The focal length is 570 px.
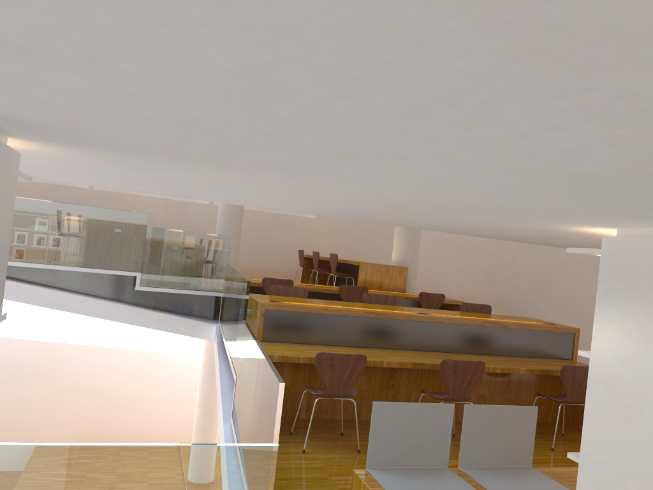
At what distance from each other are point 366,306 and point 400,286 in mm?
3174

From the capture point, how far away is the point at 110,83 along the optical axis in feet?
2.24

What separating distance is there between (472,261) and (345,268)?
2.41 m

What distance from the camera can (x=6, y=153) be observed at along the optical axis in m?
1.15

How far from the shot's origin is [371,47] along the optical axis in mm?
472

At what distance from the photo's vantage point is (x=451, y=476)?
280cm

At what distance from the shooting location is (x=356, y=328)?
15.8 feet

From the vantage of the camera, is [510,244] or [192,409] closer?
[510,244]

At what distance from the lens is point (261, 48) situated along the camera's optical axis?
1.65ft

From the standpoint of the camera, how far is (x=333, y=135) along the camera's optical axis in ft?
2.76

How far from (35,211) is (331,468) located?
5.01 m

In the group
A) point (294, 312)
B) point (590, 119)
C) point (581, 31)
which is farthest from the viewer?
point (294, 312)

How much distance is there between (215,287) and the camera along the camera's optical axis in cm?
755

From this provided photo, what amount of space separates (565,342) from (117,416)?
8.46m

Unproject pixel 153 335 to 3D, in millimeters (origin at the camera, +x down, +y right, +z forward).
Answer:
(1750, -3358, 10967)

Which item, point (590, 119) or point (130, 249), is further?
point (130, 249)

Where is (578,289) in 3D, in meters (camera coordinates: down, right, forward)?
(0.59, 3.35, 7.52)

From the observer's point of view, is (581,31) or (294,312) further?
(294,312)

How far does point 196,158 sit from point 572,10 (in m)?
0.98

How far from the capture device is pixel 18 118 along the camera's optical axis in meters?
0.99

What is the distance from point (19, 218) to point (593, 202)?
686 centimetres

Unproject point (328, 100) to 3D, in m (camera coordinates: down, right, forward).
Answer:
(-0.17, 0.00, 0.65)

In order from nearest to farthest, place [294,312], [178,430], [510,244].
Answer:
[294,312] → [510,244] → [178,430]
